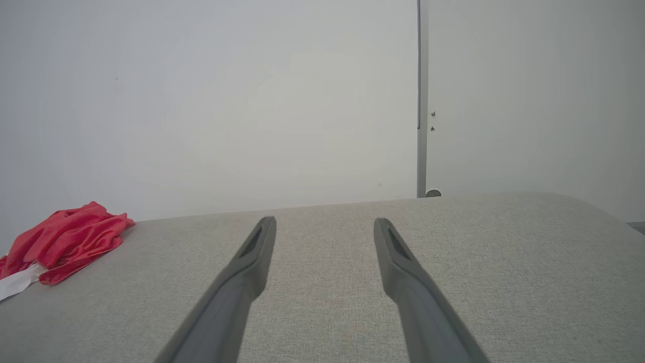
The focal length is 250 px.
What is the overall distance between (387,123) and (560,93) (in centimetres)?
45.2

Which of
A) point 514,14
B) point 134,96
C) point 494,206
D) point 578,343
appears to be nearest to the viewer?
point 578,343

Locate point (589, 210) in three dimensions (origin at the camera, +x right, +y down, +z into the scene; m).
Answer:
(0.427, 0.047, 0.381)

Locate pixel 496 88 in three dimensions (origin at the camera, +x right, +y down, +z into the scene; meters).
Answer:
(0.447, -0.236, 0.629)

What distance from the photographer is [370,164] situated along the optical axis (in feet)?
2.19

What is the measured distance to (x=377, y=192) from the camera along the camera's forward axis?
0.70 meters

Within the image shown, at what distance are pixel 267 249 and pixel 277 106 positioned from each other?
23.25 inches

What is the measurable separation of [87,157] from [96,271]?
1.772 feet

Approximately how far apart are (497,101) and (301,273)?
66.4 cm

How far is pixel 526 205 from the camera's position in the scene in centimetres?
41.0

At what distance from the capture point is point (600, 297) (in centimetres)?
23.4

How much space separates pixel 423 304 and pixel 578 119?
0.88 metres

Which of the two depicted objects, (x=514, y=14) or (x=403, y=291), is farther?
(x=514, y=14)

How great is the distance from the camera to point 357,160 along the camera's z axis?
66.8cm

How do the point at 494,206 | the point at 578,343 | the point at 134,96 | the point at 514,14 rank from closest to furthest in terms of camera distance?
the point at 578,343 < the point at 494,206 < the point at 514,14 < the point at 134,96

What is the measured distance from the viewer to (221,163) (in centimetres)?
71.2

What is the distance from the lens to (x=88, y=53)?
0.62 m

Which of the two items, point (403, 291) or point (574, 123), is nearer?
point (403, 291)

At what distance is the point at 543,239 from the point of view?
1.058 feet

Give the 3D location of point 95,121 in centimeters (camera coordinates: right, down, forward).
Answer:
(-65.0, -17.3, 69.8)

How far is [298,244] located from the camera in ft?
1.24

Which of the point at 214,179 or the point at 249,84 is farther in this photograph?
the point at 214,179

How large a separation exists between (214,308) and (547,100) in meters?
0.86
